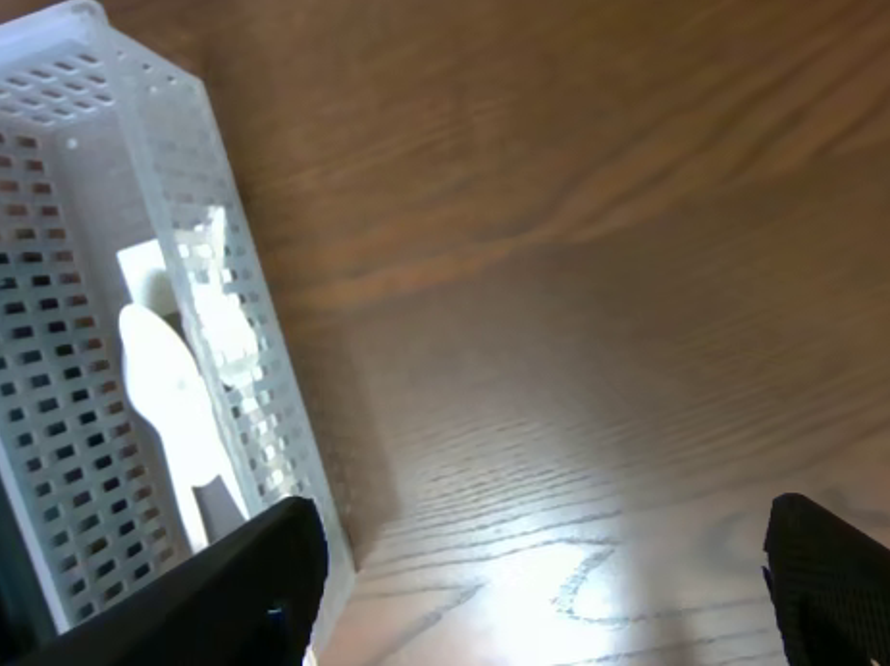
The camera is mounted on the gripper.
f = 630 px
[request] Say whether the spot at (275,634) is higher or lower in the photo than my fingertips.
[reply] lower
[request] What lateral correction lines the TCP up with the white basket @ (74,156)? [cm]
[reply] 27.8 centimetres left
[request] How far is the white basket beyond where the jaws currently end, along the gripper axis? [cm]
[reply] 30.4 centimetres
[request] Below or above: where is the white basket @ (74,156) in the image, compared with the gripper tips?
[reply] above
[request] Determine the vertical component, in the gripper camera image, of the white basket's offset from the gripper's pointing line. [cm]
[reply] 0.4 centimetres up
